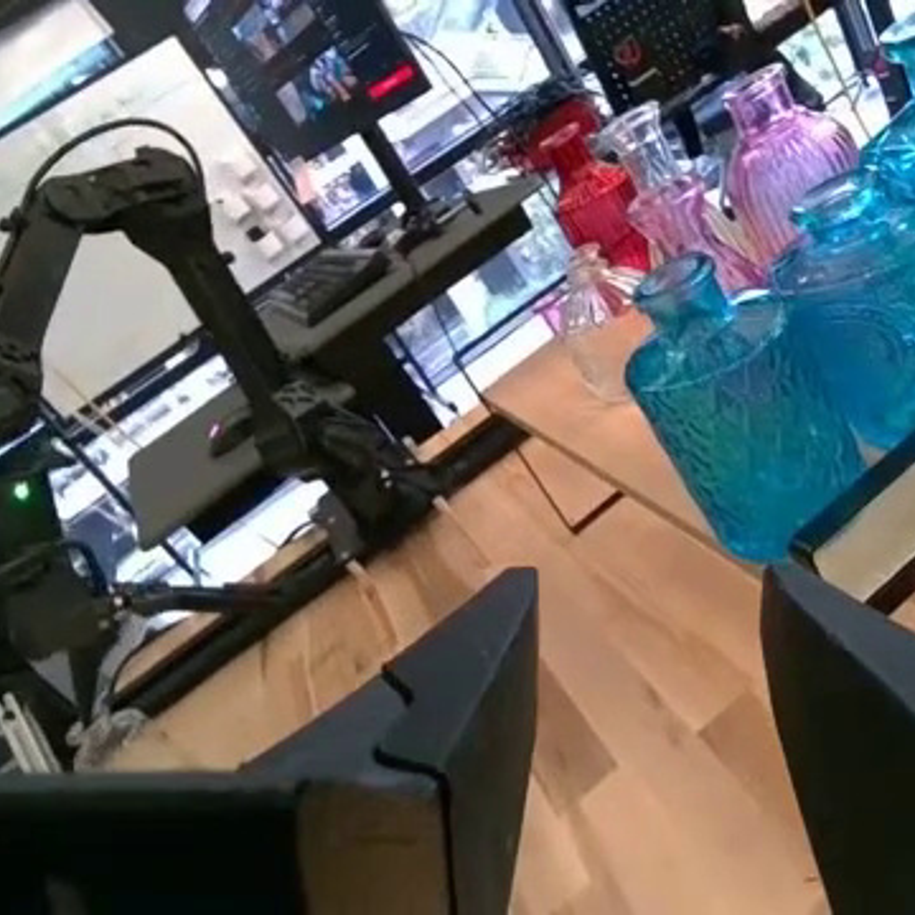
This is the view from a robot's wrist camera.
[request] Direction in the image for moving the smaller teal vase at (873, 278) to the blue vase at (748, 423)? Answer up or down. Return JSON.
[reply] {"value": "down"}
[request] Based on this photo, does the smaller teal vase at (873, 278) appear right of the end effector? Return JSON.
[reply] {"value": true}
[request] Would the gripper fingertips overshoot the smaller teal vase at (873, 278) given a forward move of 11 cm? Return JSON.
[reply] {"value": false}
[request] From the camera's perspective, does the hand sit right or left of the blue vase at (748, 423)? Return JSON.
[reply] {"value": "left"}
